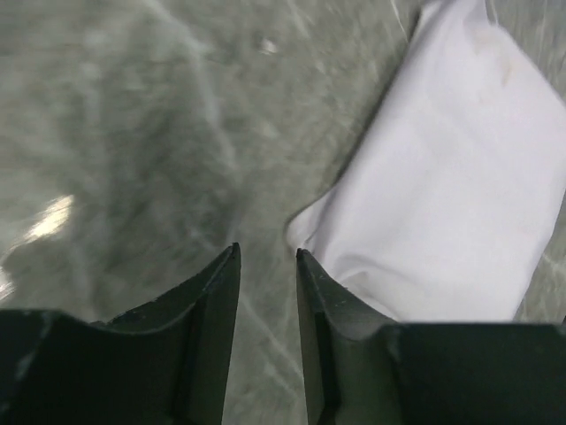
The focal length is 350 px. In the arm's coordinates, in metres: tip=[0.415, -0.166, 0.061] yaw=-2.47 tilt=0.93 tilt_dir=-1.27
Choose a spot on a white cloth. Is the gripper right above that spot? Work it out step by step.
White cloth: at (433, 227)
Going straight down, the gripper lands at: (233, 242)
Error right in the image ≈ 0.134 m
Error up in the image ≈ 0.007 m
Image right, in the arm's axes = (cos(yaw), sin(yaw)) = (cos(-2.47), sin(-2.47)) = (-0.783, -0.622)
Image up, in the arm's axes = (-sin(yaw), cos(yaw)) = (0.622, -0.783)
Move = error right × image right + error up × image up = 0.134 × (-0.783, -0.622) + 0.007 × (0.622, -0.783) = (-0.101, -0.089) m
Target = tip + move = (0.415, -0.166) + (-0.101, -0.089) = (0.314, -0.255) m
Distance to move = √((-0.101)² + (-0.089)²) = 0.135 m
Lined up (within 0.02 m)? 0.135 ≥ 0.02, so no
